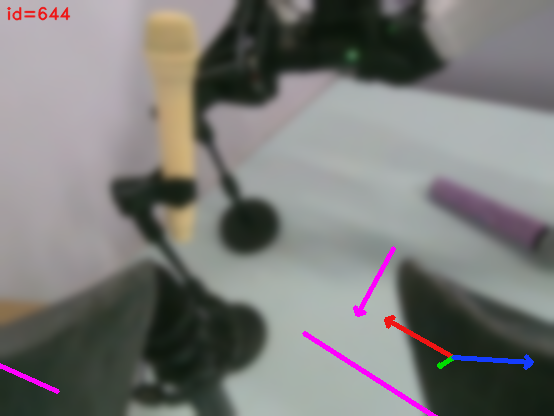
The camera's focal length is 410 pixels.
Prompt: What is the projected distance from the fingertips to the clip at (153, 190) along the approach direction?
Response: about 8.0 inches

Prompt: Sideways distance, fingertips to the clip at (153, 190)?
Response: 4.9 inches left

